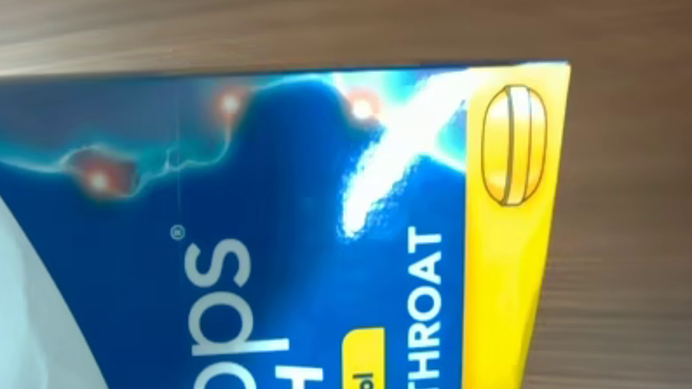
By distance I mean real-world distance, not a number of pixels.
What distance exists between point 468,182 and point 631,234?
0.208 meters

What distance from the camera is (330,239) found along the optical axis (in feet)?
0.226

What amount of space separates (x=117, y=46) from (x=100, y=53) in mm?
10

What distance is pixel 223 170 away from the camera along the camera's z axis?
65mm

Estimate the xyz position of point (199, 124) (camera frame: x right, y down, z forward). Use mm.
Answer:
(-17, -8, 64)

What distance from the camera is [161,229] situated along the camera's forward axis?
64 mm

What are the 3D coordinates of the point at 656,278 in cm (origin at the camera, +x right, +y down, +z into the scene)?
(12.7, 3.5, 25.2)

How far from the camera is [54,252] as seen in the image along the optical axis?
0.062 meters

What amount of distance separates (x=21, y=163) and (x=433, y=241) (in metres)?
0.050

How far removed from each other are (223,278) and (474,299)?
0.032 metres

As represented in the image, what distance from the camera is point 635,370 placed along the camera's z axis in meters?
0.254

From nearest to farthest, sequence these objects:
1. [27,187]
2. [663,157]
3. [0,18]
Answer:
[27,187], [663,157], [0,18]

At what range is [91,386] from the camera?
6.4 cm

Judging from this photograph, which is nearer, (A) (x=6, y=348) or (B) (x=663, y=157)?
(A) (x=6, y=348)

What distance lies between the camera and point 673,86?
248 millimetres

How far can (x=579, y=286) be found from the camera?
25.5cm

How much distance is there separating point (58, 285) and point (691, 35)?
0.260 m

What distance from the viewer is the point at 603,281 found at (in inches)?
10.00

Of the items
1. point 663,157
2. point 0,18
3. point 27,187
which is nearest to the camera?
point 27,187

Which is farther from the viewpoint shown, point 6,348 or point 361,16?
point 361,16

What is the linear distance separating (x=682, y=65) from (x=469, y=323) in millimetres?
219

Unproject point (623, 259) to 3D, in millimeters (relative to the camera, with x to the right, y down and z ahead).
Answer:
(114, 27, 253)
